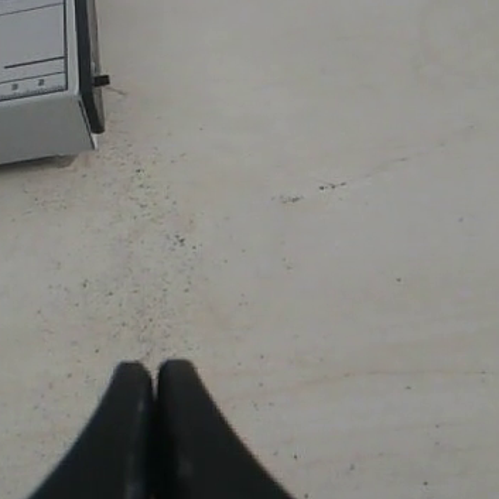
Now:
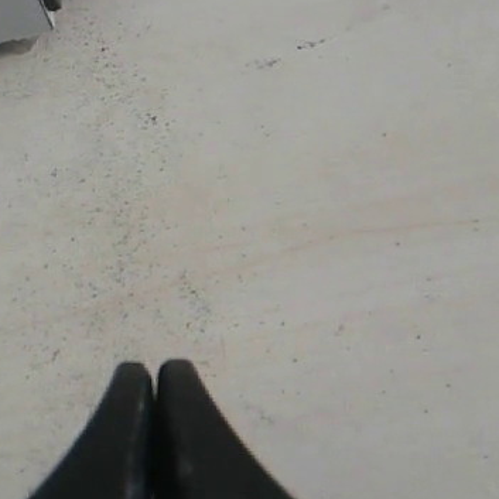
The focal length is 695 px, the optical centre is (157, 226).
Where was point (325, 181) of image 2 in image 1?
[342, 318]
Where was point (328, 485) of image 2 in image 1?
out of view
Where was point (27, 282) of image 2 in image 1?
[50, 389]
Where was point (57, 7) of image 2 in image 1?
[101, 131]
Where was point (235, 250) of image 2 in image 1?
[252, 378]
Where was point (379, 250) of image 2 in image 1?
[390, 392]
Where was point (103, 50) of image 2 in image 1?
[139, 171]
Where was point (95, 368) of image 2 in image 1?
hidden
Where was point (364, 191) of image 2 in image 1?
[377, 332]
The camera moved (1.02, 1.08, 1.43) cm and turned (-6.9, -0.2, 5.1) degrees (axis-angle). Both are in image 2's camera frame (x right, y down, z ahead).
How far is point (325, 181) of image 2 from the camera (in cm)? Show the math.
Match in image 1: (342, 318)
Lens distortion: small
Corrected for the turn = (342, 318) rotated by (6.9, 0.2, -5.1) degrees = (347, 217)
Parallax in y = 217 - 181 = 36 px
Pixels from centre = 217 - 226 = -9 px
Depth = (focal length * move down - pixels from centre * move ahead) / parallax = (695 * 1.08 - (-9) * 1.43) / 36 = (750.6 - (-12.87)) / 36 = 763.47 / 36 = 21.2 cm
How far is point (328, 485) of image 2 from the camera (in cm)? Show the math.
Match in image 1: out of view, so can't triangulate
Estimated depth: about 17.4 cm
